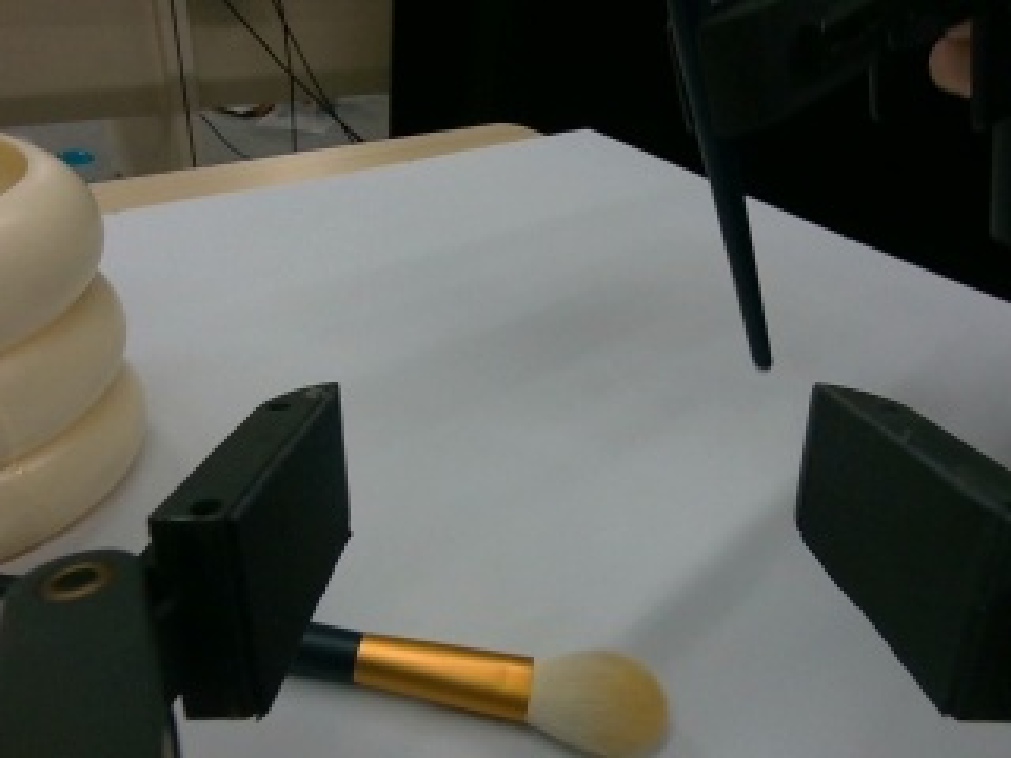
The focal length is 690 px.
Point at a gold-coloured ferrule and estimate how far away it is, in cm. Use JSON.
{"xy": [475, 680], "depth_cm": 17.6}
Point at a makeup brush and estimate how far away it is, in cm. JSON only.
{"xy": [586, 696], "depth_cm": 17.1}
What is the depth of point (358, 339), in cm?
31.0
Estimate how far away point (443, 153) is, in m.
0.57
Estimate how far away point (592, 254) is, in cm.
41.5
